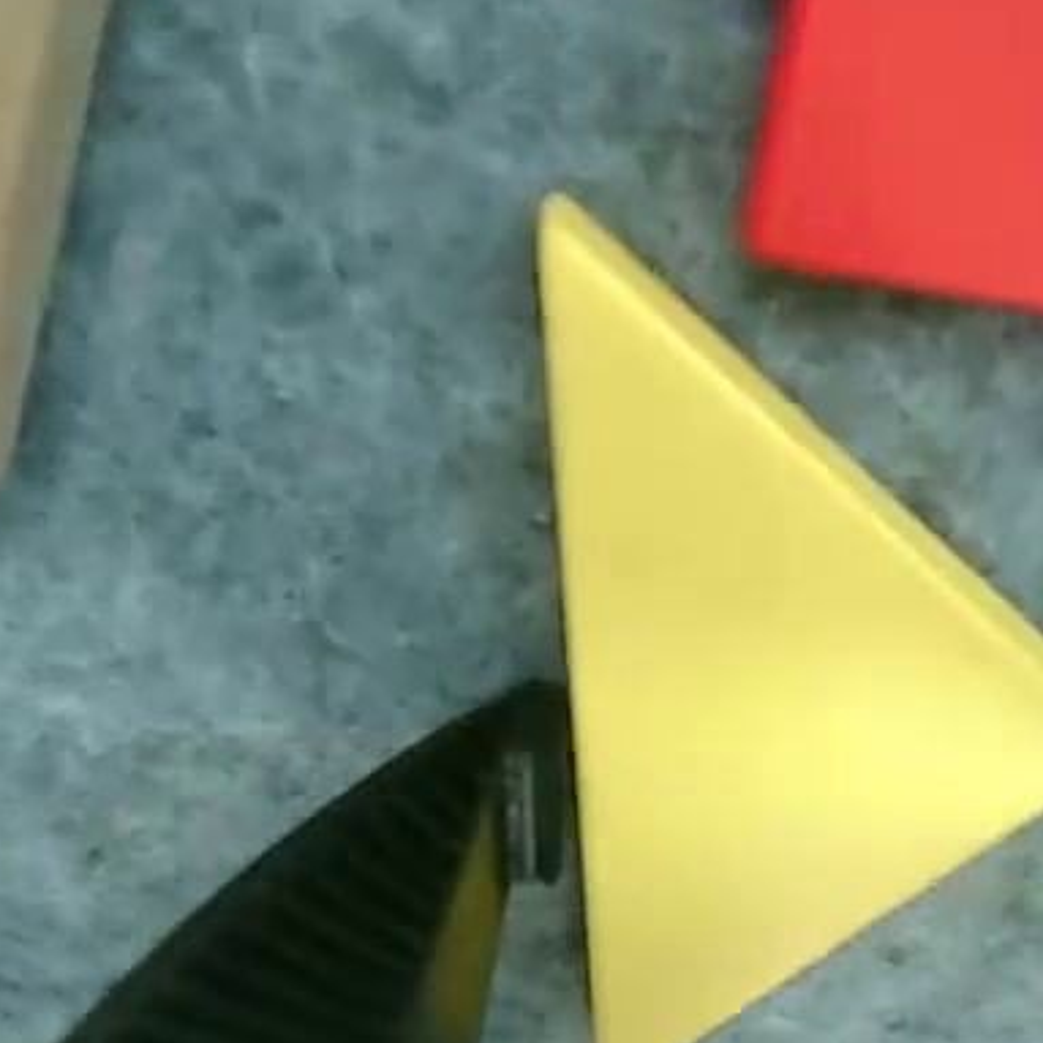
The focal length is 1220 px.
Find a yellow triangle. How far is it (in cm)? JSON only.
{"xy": [774, 654], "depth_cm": 10.1}
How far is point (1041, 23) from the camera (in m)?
0.079
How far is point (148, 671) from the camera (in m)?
0.116
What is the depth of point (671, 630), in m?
0.100
